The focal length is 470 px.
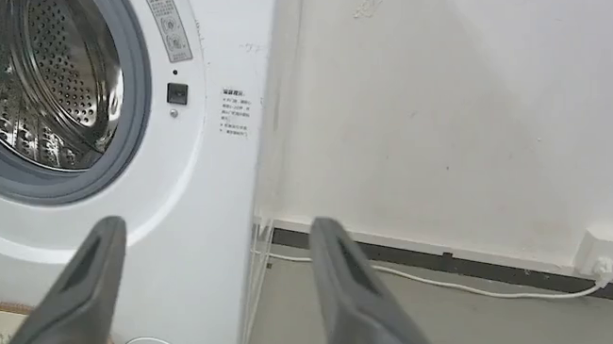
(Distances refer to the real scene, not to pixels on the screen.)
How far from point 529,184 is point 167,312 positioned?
2.606 ft

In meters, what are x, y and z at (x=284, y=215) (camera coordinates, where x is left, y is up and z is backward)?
(0.053, -0.101, -1.093)

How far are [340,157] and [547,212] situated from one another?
431 millimetres

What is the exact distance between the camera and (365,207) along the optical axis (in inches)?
42.38

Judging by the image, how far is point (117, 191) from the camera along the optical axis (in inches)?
20.85

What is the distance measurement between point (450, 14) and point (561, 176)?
39.7cm

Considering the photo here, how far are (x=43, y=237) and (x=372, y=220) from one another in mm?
719

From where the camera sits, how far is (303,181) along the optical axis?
3.482ft

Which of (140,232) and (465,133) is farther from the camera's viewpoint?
(465,133)

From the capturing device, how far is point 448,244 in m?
1.098

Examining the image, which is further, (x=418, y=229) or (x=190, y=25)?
(x=418, y=229)

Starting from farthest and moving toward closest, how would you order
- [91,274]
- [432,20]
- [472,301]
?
1. [472,301]
2. [432,20]
3. [91,274]

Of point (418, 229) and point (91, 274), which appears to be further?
point (418, 229)

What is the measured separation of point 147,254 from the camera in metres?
0.537

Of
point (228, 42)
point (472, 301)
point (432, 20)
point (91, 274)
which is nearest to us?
point (91, 274)

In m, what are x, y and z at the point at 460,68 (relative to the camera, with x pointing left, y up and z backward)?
(-0.282, 0.194, -0.965)

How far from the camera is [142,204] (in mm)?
530

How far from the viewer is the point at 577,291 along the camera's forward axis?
109.7 cm

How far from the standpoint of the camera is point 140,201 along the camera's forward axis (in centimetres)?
52.8

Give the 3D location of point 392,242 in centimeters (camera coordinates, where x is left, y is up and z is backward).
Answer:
(-18.8, -16.0, -109.5)

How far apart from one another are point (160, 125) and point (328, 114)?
551 mm

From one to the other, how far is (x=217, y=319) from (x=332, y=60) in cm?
59.4

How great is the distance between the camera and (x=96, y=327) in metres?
0.079
